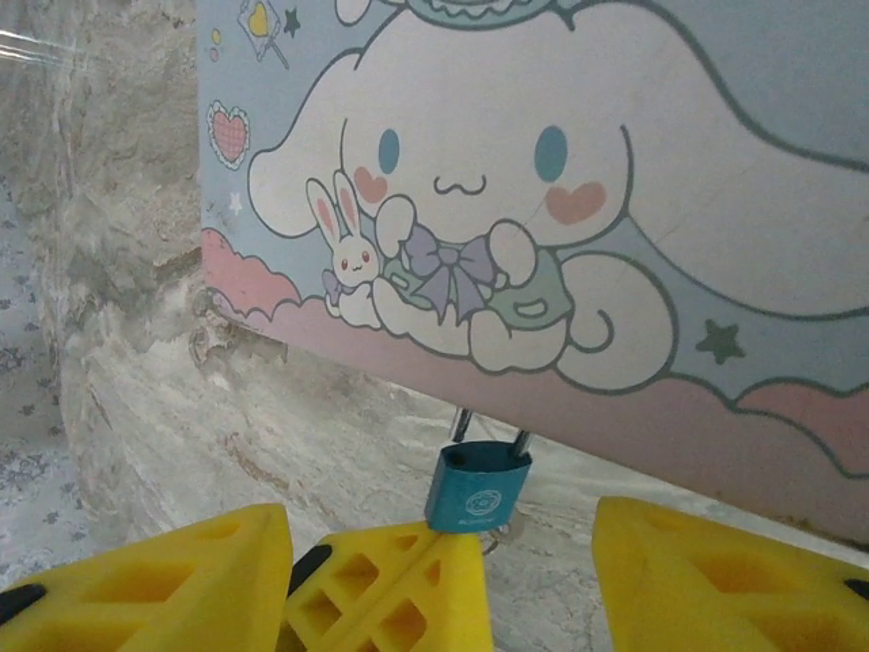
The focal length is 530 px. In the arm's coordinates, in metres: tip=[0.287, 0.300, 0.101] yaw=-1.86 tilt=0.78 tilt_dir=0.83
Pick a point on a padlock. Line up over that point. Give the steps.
Padlock: pixel (478, 489)
Spot straight below the gripper: (631, 415)
Error right in the picture ≈ -0.018 m
Error up in the picture ≈ -0.010 m
Picture right, in the arm's axes = (cos(yaw), sin(yaw)) = (cos(-1.86), sin(-1.86)) = (-0.285, -0.958)
Picture up, in the arm's axes = (-sin(yaw), cos(yaw)) = (0.958, -0.285)
Move = error right × picture right + error up × picture up = -0.018 × (-0.285, -0.958) + (-0.010) × (0.958, -0.285) = (-0.004, 0.020) m
New position = tip + move = (0.287, 0.300) + (-0.004, 0.020) = (0.283, 0.320) m
Length of the move = √((-0.004)² + 0.020²) = 0.02040 m
Lined up before the move (within 0.02 m)? 0.02040 ≥ 0.02, so no
